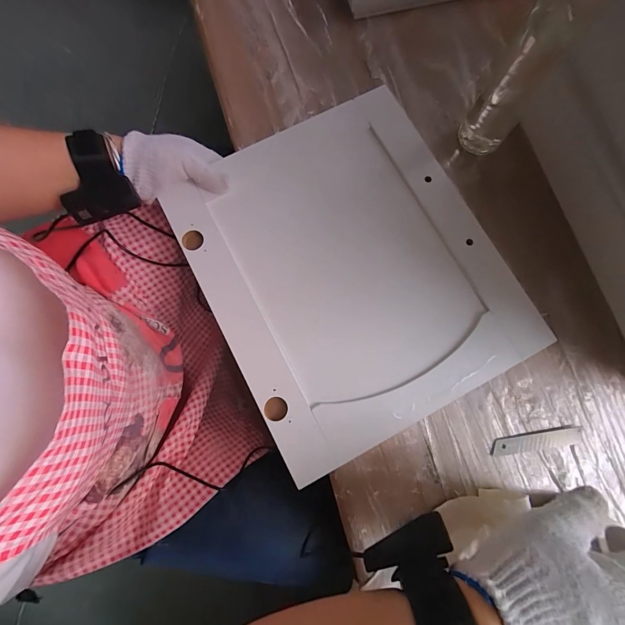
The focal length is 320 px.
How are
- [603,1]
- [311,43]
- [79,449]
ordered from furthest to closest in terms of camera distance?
[311,43] > [603,1] > [79,449]

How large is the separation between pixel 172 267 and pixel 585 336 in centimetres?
54.1

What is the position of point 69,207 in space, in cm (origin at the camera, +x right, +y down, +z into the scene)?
(-25.9, -11.2, 33.6)

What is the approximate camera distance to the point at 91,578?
39.4cm

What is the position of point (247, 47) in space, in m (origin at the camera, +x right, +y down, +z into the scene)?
(-0.093, -0.377, 0.450)

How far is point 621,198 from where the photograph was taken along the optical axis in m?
0.400

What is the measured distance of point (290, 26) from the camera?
46.0 centimetres

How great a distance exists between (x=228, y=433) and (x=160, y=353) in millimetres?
154

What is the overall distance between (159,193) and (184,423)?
0.295 m

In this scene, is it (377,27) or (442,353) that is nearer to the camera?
(442,353)

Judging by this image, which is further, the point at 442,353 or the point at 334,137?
the point at 334,137

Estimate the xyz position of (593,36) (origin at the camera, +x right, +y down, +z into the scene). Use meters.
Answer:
(0.267, -0.263, 0.300)

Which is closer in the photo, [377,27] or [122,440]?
[122,440]

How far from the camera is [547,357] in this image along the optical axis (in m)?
0.375

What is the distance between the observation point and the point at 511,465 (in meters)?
0.347

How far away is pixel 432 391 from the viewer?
0.358 meters

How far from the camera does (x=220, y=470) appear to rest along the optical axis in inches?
16.45

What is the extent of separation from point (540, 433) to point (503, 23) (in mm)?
583

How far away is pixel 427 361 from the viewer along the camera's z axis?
367mm

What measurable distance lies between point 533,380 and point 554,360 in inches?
1.40

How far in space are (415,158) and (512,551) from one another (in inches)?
15.87

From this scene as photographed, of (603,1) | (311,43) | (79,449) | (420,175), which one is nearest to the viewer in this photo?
(79,449)

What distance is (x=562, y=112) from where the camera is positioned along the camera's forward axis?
0.372 meters
